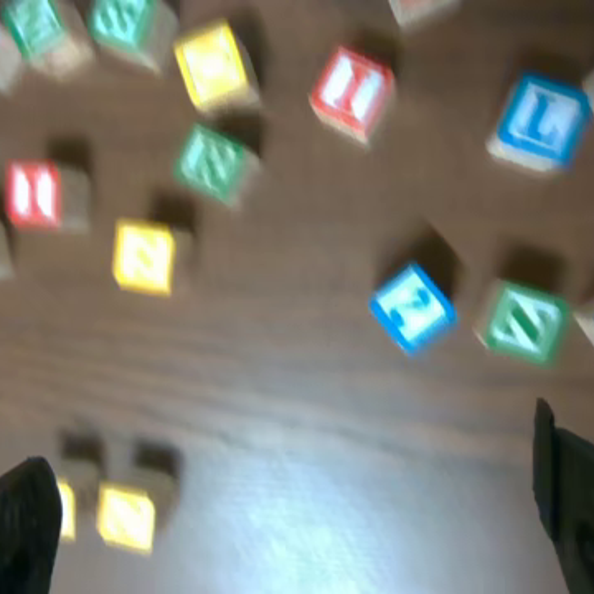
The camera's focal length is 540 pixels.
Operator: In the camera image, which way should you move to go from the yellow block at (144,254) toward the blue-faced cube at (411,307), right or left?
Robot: right
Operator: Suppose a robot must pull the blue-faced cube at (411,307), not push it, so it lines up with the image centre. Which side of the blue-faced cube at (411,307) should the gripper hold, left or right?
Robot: left
